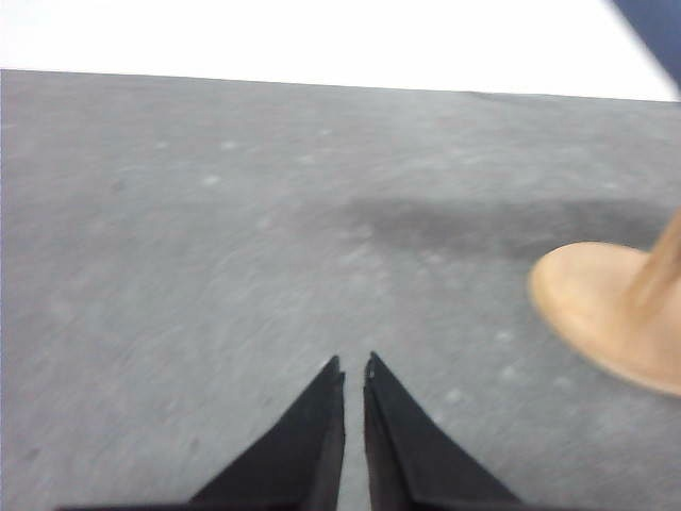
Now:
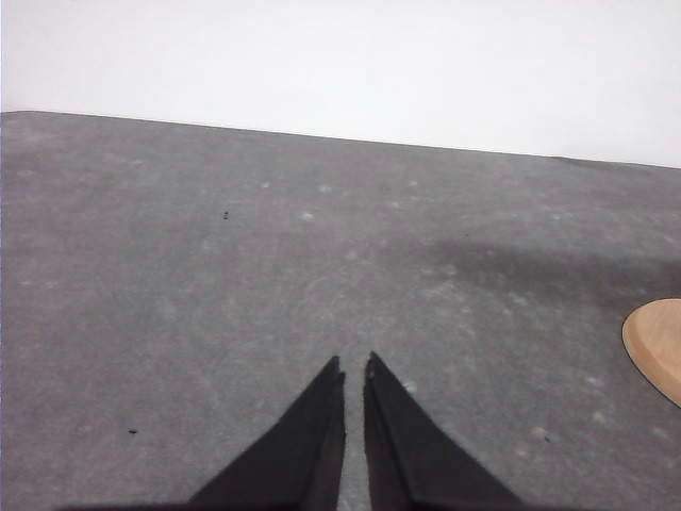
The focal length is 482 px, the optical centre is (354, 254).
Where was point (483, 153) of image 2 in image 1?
[396, 92]
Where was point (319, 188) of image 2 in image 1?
[223, 146]
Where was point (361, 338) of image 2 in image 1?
[277, 317]
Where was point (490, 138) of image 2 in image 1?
[402, 76]
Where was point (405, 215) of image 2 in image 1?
[319, 171]
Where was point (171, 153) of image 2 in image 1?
[47, 112]
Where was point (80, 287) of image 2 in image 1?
out of view
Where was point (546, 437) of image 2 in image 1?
[460, 399]
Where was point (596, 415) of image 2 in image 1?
[506, 371]
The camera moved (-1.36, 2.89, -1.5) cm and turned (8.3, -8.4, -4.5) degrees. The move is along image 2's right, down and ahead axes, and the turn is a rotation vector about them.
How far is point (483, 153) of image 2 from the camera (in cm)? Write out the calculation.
In image 1: (396, 92)
Lens distortion: small
Corrected for the turn = (396, 92) rotated by (-8.3, 8.4, 4.5) degrees = (476, 170)
Shift in y = 170 - 153 = 17 px
Pixels from centre = 170 - 254 = -84 px
Depth = (focal length * move down - pixels from centre * move ahead) / shift = (482 * 2.89 - (-84) * (-1.5)) / 17 = (1392.98 - 126) / 17 = 1266.98 / 17 = 74.5 cm
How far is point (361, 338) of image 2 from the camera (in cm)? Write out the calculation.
In image 1: (277, 317)
Lens distortion: small
Corrected for the turn = (277, 317) rotated by (-8.3, 8.4, 4.5) degrees = (340, 385)
Shift in y = 385 - 338 = 47 px
Pixels from centre = 385 - 254 = 131 px
Depth = (focal length * move down - pixels from centre * move ahead) / shift = (482 * 2.89 - 131 * (-1.5)) / 47 = (1392.98 - (-196.5)) / 47 = 1589.48 / 47 = 33.8 cm
